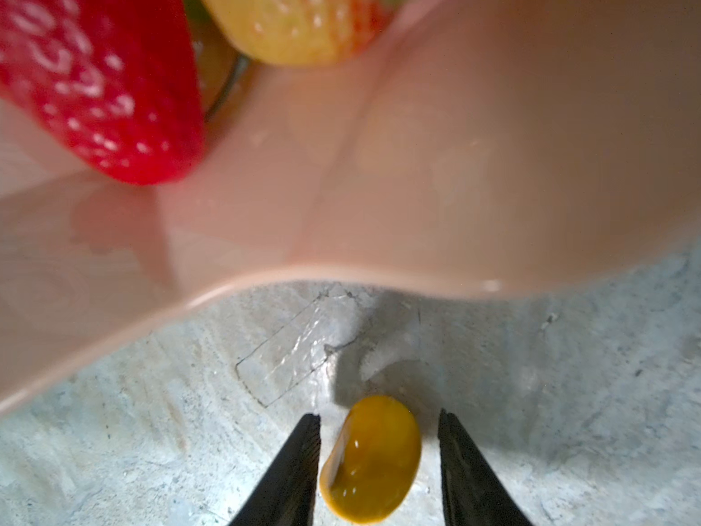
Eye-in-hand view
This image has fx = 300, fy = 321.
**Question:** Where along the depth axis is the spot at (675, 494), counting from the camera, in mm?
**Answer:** ~83 mm

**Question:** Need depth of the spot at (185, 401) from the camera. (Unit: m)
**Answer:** ~0.127 m

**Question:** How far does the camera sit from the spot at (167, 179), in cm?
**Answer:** ~6.1 cm

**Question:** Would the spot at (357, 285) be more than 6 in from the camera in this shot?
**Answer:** no

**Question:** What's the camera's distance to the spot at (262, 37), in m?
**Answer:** ~0.052 m

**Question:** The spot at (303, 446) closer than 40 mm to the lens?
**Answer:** no

